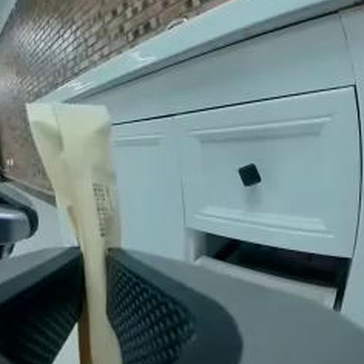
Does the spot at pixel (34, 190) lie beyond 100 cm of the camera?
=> Yes
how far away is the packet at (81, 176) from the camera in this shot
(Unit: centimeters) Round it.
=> 10
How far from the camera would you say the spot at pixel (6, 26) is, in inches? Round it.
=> 78
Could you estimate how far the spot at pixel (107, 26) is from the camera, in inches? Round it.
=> 41
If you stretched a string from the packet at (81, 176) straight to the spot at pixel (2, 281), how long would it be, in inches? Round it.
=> 2
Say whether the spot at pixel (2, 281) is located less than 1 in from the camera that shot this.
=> No
